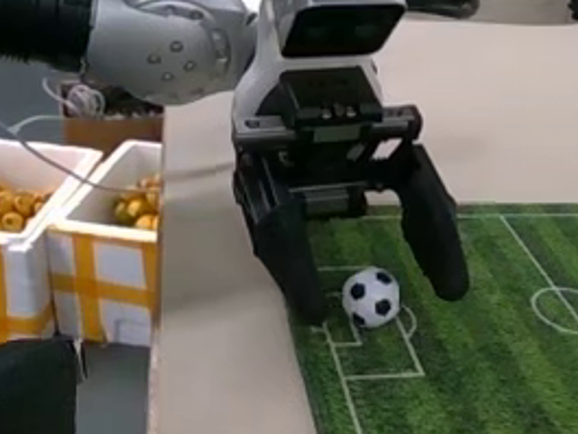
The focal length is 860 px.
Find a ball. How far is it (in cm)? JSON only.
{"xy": [371, 297], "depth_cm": 32.4}
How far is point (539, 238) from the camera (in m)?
0.408
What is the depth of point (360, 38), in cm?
32.8
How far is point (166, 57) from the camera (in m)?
0.385
